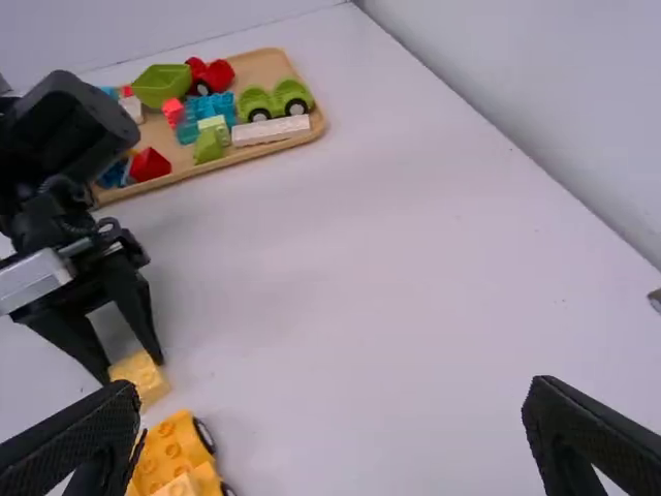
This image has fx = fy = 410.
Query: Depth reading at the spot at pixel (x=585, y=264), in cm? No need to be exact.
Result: 34 centimetres.
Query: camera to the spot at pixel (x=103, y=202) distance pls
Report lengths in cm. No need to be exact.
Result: 45 centimetres.
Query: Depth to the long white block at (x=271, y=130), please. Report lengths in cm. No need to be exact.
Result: 49 centimetres.
